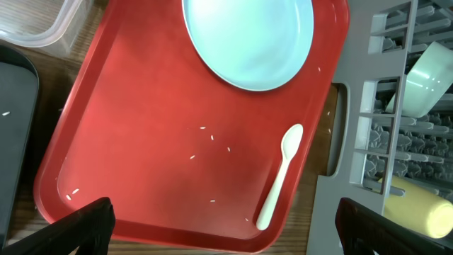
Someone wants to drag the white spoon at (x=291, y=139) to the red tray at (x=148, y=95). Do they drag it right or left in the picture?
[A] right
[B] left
B
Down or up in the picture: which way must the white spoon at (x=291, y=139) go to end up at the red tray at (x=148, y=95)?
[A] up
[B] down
A
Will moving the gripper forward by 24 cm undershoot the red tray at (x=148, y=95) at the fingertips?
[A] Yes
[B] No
B
